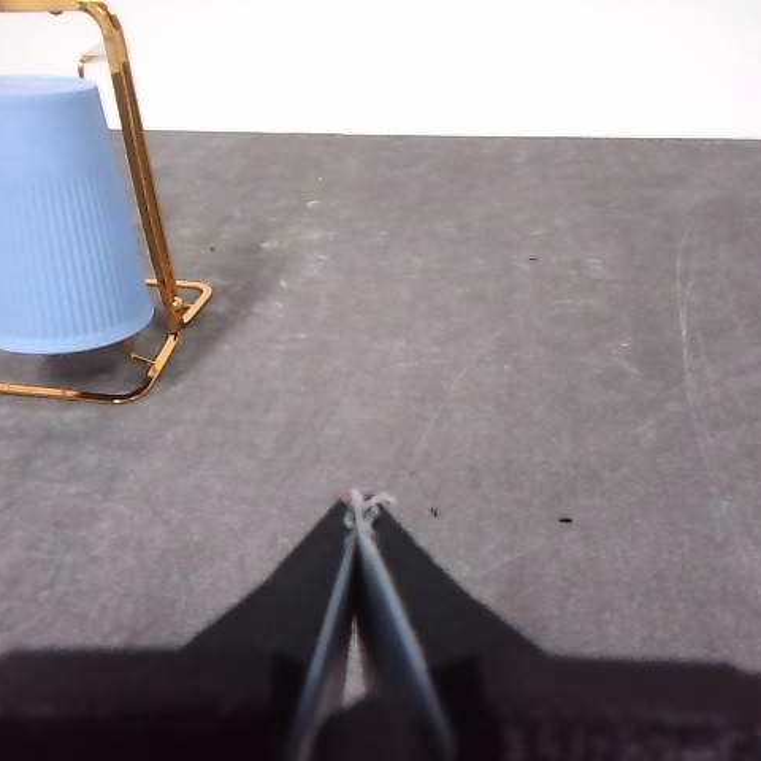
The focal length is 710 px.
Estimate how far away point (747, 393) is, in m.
0.354
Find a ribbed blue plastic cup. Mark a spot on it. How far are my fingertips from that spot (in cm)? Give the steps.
Where the fingertips would meet: at (363, 516), depth ≈ 13.4 cm
Ribbed blue plastic cup: at (54, 265), depth ≈ 30.5 cm
Ahead = object depth - fingertip depth = 30.5 - 13.4 = 17.1 cm
Right of the fingertips ≈ -13.1 cm
Down from the fingertips ≈ -7.4 cm
Total distance = √(ahead² + right² + down²) = √(17.1² + (-13.1)² + (-7.4)²) = 22.8 cm
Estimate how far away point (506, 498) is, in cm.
29.7
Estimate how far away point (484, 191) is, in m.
0.590
